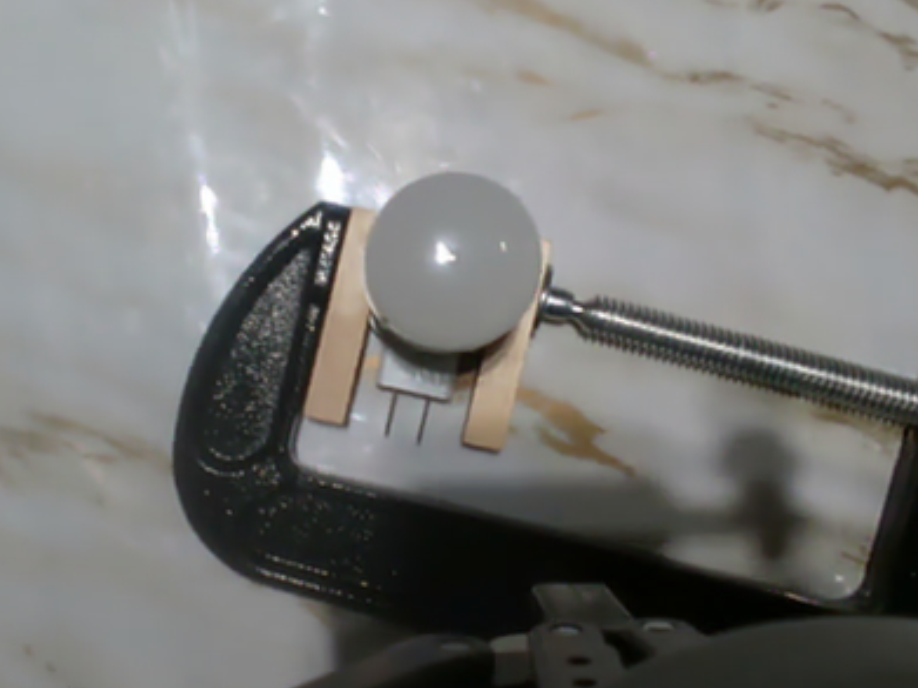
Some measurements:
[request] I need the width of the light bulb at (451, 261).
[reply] 4.7 centimetres
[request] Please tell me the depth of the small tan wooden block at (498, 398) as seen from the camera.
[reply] 37.3 centimetres
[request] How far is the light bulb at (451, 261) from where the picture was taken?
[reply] 27.9 centimetres
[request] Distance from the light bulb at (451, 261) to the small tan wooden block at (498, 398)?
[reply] 10.4 centimetres
